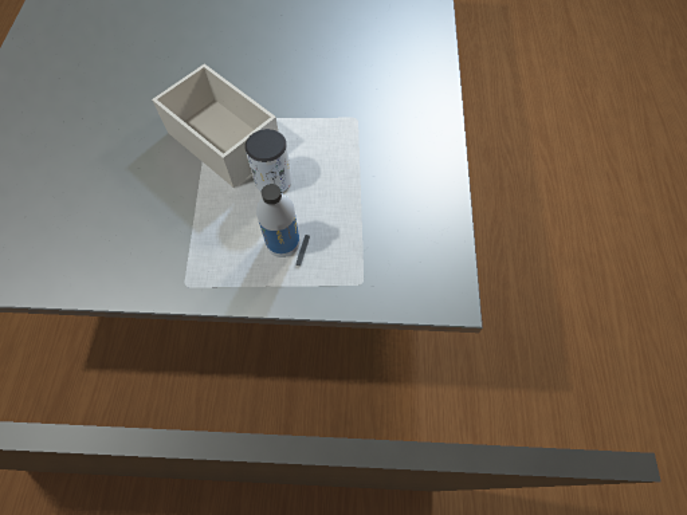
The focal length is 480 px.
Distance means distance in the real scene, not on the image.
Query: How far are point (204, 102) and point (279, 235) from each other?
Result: 41 centimetres
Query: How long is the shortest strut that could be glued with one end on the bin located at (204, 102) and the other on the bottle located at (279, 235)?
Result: 13 centimetres
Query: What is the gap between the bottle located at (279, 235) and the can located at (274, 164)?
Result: 7 centimetres
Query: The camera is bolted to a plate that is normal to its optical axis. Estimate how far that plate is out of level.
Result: 27 degrees
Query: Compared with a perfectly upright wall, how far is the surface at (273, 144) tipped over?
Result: 90 degrees
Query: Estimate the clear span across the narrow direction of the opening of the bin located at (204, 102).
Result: 12 centimetres
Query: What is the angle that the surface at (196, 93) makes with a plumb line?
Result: 0 degrees
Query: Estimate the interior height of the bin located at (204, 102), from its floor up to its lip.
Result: 9 centimetres
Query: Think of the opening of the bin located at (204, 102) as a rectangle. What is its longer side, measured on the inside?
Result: 19 centimetres
